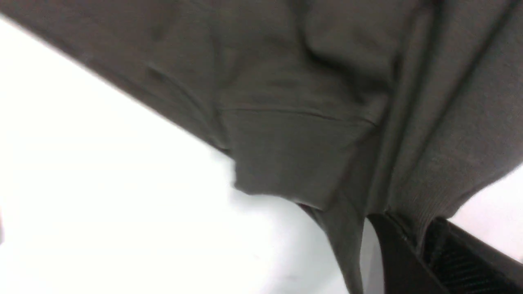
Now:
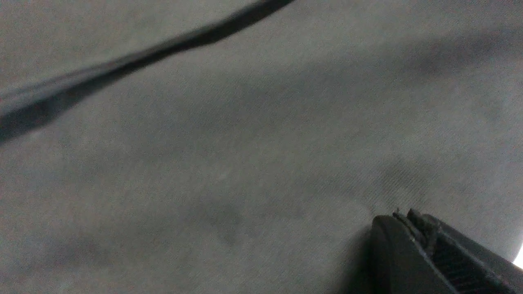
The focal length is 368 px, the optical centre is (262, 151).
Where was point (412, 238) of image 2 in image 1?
on the gripper
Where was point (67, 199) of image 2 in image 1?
out of view
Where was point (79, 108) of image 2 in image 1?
out of view
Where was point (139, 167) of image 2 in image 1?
out of view
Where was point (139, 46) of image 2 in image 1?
out of view
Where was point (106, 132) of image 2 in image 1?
out of view
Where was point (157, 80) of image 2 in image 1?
out of view
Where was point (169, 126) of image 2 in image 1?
out of view
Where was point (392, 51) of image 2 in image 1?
out of view
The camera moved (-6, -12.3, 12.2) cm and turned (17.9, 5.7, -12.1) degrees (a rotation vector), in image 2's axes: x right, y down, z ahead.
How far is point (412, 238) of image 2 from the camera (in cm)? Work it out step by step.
In image 1: it moves with the camera, so can't triangulate
Depth by eye ≈ 9.9 cm
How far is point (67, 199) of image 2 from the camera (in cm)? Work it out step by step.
In image 1: out of view, so can't triangulate
Depth by eye ≈ 15.2 cm
